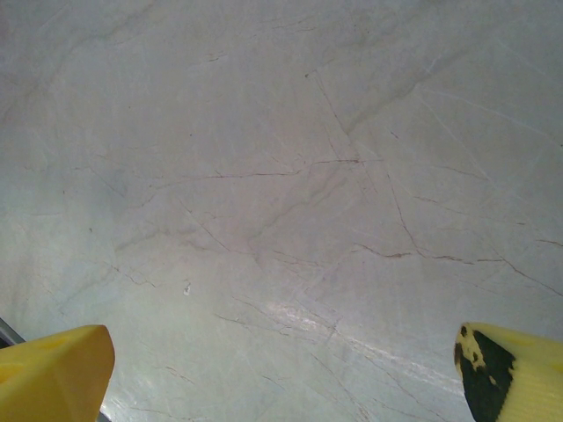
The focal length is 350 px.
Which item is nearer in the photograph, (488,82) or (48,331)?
(488,82)

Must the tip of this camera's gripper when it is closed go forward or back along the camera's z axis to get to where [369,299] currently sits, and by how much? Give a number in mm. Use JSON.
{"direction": "forward", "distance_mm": 93}

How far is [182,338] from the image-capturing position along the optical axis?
0.267 metres

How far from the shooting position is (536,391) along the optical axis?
65 millimetres

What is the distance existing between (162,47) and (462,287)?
25.9 centimetres

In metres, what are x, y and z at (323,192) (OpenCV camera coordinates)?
(0.026, -0.011, 0.197)

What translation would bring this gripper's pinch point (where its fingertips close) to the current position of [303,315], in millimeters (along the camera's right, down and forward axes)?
(14, 27, 116)

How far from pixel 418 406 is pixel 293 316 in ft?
0.264

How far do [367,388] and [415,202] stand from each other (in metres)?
0.105

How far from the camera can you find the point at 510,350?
0.238 feet

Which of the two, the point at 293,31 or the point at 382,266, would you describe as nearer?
the point at 382,266

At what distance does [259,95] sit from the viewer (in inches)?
8.53

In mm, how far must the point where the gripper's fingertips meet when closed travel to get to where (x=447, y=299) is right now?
108

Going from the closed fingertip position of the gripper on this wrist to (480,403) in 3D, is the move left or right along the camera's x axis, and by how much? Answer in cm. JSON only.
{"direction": "right", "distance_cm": 4.8}

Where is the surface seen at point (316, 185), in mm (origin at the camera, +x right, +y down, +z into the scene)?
(22, -16, 199)

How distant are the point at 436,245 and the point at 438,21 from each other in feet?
0.347

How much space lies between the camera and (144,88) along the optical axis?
27.7cm

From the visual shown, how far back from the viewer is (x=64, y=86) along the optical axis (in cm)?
34.3

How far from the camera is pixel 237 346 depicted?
237 mm

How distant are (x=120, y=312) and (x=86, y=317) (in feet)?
0.199

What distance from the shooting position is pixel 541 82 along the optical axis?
141 millimetres

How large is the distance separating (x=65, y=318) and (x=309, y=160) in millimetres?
327

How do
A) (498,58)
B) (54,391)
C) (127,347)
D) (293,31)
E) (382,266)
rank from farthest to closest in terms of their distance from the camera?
(127,347) → (293,31) → (382,266) → (498,58) → (54,391)

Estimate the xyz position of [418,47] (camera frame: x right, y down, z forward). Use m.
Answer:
(0.068, -0.080, 0.166)

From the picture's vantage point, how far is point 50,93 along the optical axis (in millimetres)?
359

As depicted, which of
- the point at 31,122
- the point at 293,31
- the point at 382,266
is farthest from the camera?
the point at 31,122

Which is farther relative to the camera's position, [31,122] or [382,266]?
[31,122]
